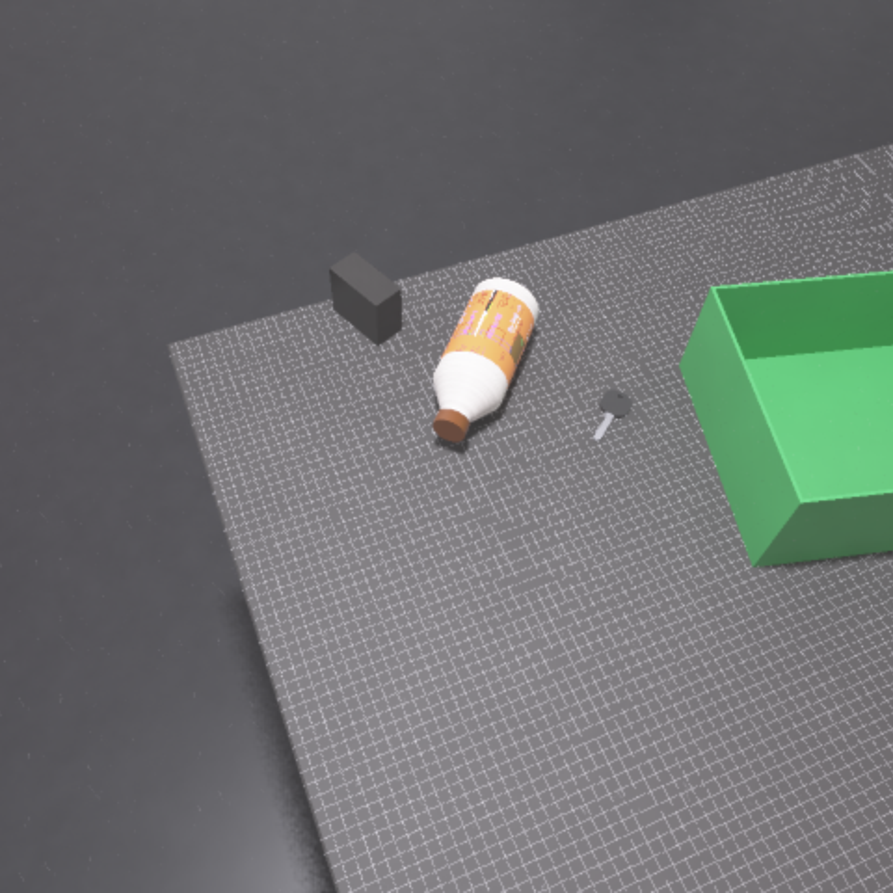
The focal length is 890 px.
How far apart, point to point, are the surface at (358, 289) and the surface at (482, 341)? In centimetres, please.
13.2 cm.
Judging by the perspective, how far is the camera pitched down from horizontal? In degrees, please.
57°.
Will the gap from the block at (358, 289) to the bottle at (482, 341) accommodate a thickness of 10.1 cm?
No.
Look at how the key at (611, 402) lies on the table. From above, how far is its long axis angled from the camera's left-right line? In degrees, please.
60°.
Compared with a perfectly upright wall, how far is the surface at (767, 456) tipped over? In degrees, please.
0°.
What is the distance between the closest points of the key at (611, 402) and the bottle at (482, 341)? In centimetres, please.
8.5 cm.
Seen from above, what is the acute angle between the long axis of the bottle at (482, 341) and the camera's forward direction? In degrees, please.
17°.
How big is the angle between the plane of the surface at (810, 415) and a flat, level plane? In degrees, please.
0°.
